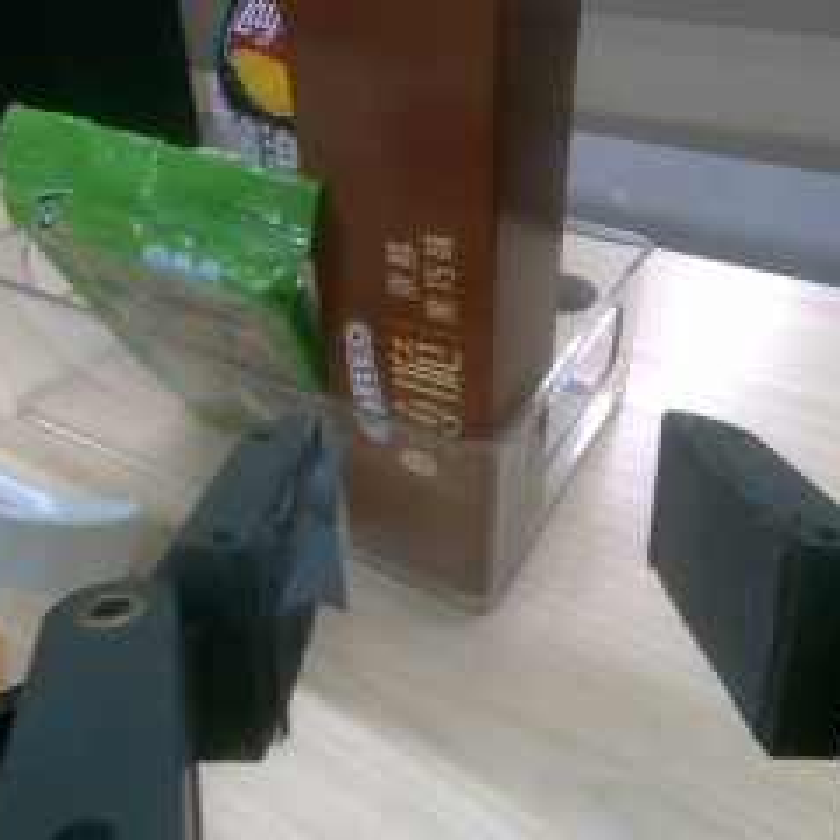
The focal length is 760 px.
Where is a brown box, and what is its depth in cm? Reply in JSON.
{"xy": [432, 82], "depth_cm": 16.2}
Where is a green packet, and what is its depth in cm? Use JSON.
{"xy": [169, 225], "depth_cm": 21.4}
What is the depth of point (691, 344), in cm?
39.4
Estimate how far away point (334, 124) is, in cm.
17.9
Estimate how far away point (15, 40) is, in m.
1.348
